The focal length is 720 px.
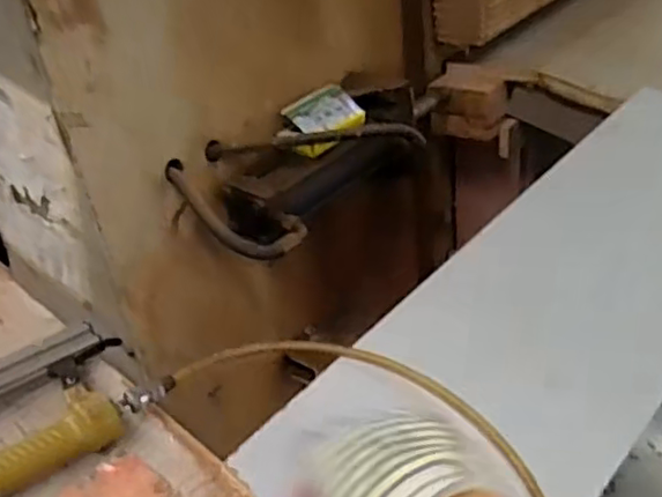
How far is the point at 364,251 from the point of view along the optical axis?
4.349ft

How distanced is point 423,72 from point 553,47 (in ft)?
0.759

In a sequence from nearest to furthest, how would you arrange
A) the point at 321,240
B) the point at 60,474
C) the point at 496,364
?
the point at 60,474 → the point at 496,364 → the point at 321,240

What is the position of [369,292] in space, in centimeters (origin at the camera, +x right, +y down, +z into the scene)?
(6.9, 8.2, 133.1)

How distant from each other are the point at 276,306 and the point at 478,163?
0.561 metres

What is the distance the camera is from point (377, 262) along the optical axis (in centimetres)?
133.9

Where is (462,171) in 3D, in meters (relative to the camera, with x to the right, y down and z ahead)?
(0.270, -0.157, 1.510)

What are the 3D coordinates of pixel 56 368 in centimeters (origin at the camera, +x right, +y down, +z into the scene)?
(-27.2, 11.8, 70.0)

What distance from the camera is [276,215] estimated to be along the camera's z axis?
958 millimetres

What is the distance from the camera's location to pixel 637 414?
71.9 cm

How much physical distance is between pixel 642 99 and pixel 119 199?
82.5 centimetres

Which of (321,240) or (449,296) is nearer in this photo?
(449,296)

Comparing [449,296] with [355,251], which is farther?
[355,251]

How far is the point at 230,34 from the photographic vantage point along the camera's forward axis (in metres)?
0.961

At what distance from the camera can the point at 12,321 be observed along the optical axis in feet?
2.544

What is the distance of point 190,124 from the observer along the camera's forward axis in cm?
94.7

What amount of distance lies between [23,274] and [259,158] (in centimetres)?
39.9

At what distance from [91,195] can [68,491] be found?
1.177 ft

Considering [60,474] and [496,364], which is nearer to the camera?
[60,474]

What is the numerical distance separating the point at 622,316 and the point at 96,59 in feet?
2.070

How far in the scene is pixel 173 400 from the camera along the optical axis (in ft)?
3.503

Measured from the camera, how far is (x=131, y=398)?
685 millimetres

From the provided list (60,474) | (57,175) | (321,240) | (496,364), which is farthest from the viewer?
(321,240)
